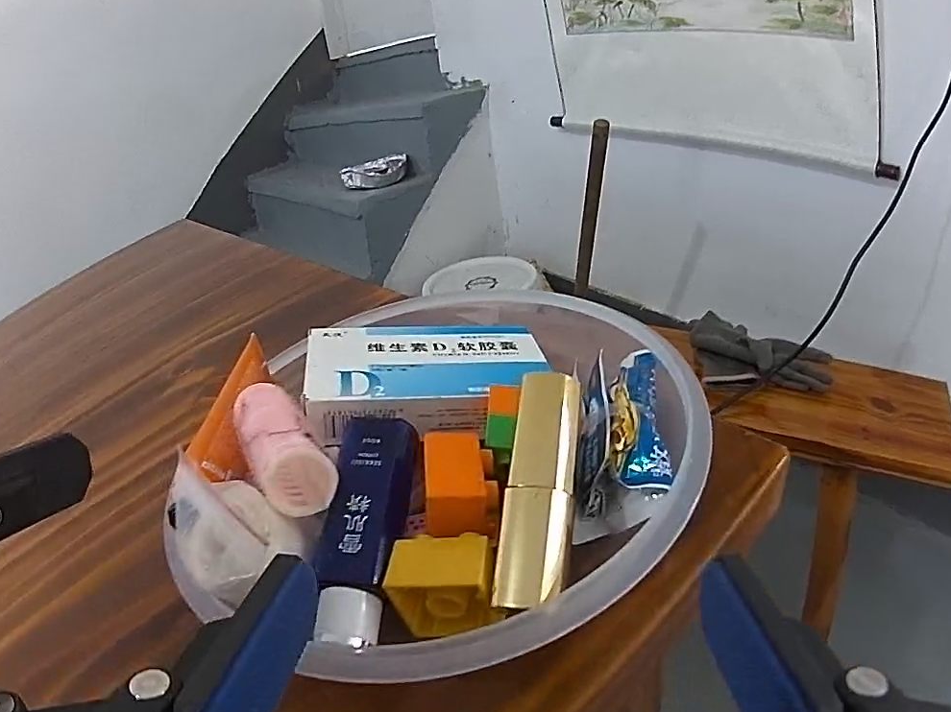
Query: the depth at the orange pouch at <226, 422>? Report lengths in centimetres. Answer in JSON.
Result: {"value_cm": 22.3}
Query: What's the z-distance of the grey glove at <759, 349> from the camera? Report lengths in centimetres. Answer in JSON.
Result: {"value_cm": 76.9}
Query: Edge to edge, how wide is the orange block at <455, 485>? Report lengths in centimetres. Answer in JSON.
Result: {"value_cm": 2.1}
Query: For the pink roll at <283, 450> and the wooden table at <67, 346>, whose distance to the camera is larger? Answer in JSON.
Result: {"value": "wooden table"}
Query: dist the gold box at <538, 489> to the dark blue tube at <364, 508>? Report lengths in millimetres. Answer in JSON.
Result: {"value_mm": 58}
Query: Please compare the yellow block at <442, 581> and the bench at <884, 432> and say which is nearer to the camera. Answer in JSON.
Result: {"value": "yellow block"}
